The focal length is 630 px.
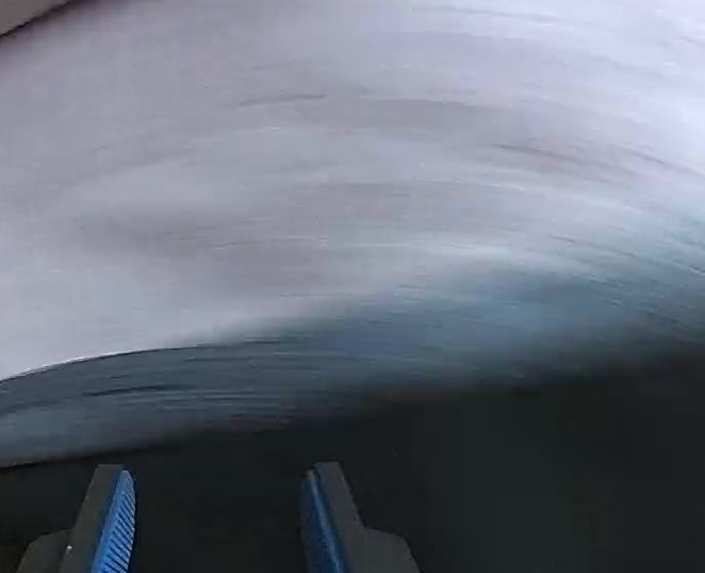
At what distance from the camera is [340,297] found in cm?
17.8

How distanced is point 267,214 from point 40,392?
9.3 cm

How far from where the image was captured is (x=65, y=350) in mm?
182

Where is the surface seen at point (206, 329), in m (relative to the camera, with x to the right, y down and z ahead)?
(-0.043, 0.013, 0.181)

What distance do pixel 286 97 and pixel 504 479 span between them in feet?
0.449

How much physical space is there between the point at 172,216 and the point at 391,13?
104 mm

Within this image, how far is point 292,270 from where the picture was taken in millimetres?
181

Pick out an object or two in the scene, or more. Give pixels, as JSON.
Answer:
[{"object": "waistband", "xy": [333, 375]}]

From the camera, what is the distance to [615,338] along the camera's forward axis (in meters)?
0.184

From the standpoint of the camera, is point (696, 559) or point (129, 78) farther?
point (129, 78)

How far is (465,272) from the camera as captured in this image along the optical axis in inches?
6.94

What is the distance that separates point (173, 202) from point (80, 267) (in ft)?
0.123

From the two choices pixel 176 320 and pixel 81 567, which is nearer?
pixel 81 567

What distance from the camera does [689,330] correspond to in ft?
0.599

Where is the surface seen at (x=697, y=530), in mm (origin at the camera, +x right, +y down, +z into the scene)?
(109, 69, 160)

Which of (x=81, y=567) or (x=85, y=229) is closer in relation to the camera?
(x=81, y=567)

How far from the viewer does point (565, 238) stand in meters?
0.173

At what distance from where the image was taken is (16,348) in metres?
0.183
